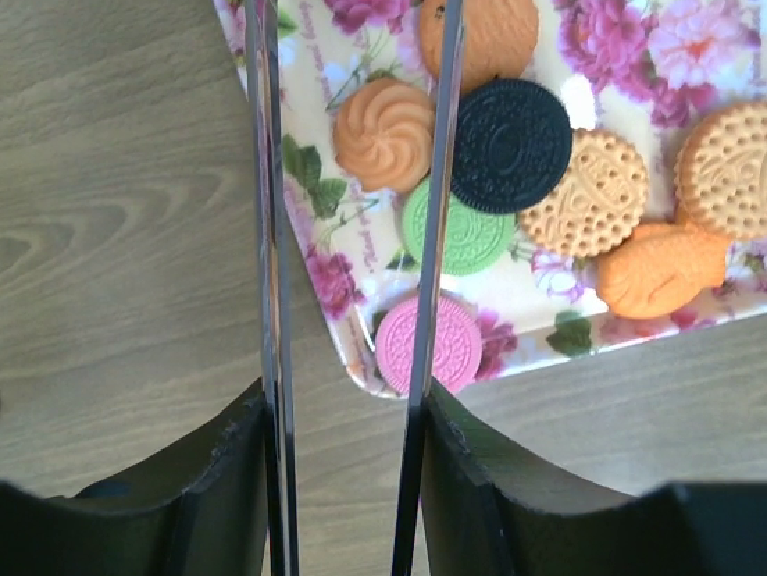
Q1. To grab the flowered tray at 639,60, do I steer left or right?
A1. Looks like right.

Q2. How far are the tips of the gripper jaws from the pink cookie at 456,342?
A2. 8.9 cm, roughly.

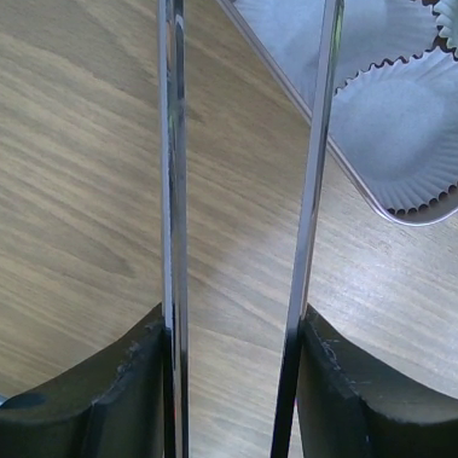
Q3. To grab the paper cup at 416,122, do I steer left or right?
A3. Looks like right.

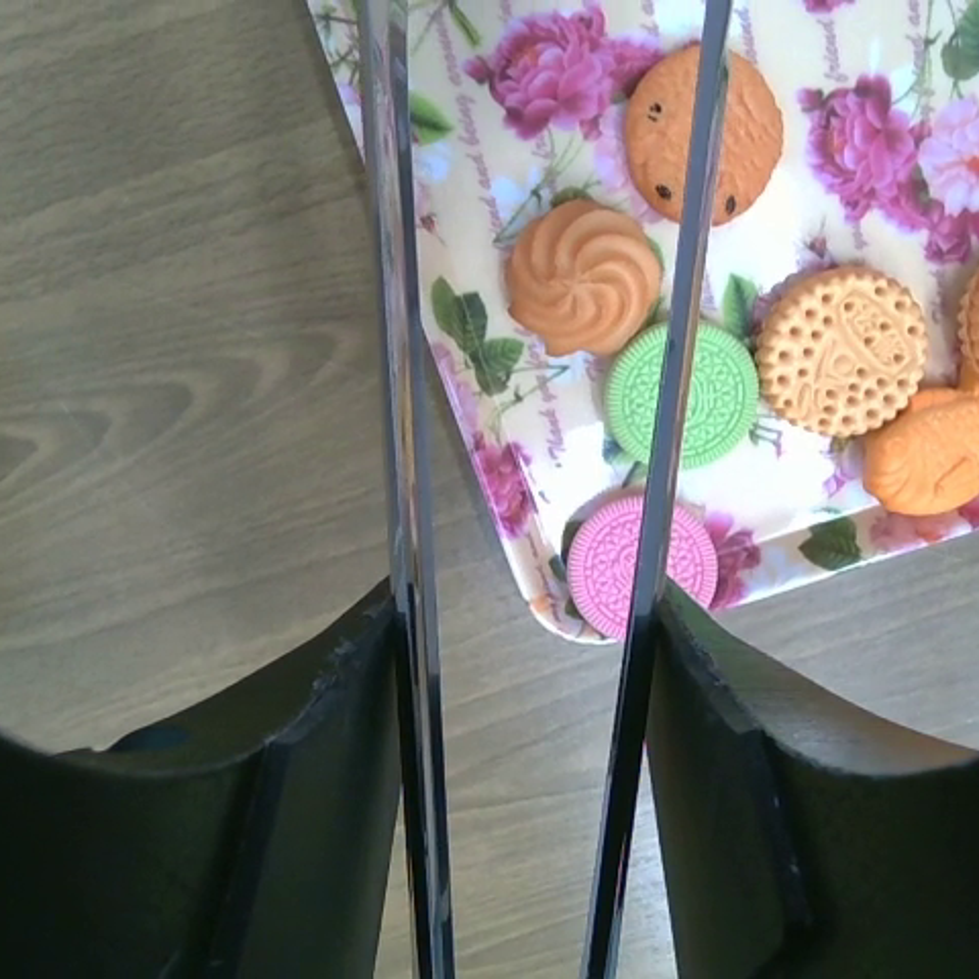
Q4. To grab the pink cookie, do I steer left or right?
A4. Looks like right.

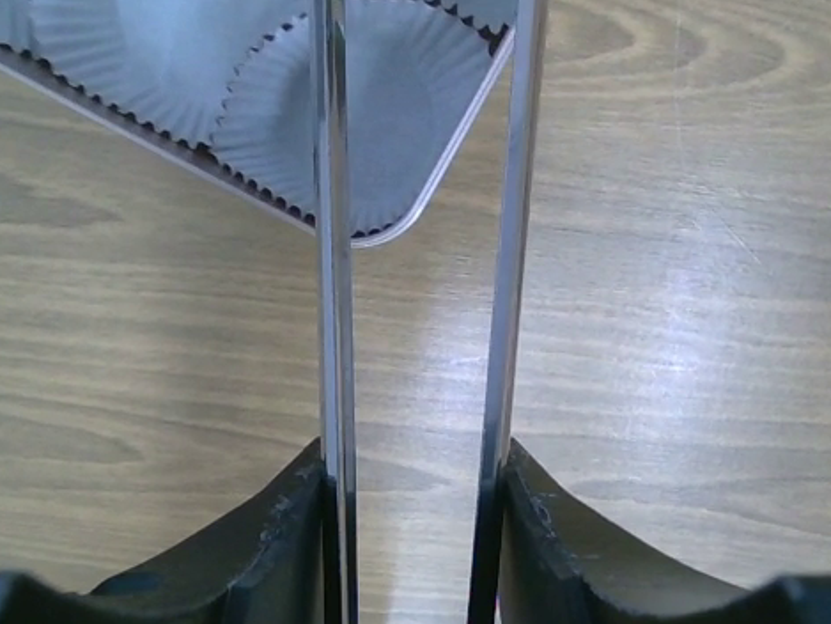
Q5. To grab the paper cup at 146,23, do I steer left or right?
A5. Looks like left.

